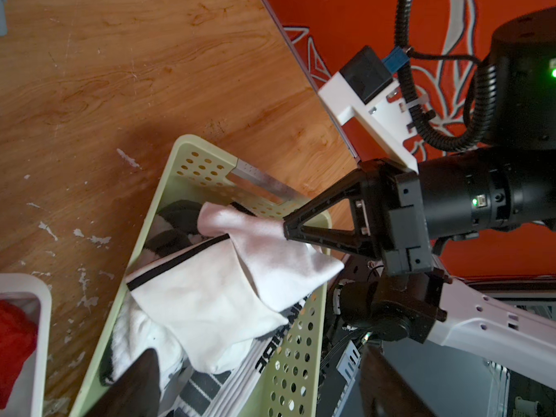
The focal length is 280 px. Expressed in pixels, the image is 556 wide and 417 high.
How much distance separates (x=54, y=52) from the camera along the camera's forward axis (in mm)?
279

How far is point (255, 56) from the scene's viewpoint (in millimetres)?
468

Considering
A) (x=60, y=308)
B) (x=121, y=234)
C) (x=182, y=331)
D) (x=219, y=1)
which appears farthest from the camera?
(x=219, y=1)

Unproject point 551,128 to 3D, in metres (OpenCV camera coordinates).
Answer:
(0.149, -0.041, 0.162)

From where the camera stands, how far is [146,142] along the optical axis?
0.319 metres

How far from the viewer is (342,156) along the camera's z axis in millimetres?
553

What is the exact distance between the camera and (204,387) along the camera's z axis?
247 mm

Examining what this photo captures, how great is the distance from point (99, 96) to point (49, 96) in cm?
4.7

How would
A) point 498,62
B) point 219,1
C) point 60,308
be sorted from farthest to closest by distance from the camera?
1. point 219,1
2. point 60,308
3. point 498,62

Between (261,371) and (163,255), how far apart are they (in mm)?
132

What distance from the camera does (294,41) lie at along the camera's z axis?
0.610 metres

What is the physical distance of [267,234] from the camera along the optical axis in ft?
0.802

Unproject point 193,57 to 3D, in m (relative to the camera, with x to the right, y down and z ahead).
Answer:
(-0.123, -0.206, 0.389)

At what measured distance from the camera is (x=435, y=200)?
206mm

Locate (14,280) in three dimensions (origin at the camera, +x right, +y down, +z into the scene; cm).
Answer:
(-16.7, 4.3, 16.3)

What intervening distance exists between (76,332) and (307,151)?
0.398 meters

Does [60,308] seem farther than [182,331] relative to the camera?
Yes

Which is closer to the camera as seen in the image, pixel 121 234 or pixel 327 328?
pixel 121 234

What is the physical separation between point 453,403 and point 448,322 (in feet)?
1.267

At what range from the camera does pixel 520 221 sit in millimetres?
207

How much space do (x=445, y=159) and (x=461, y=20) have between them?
14.52 inches

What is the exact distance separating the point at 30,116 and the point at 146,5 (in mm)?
215

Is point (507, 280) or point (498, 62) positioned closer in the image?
point (498, 62)
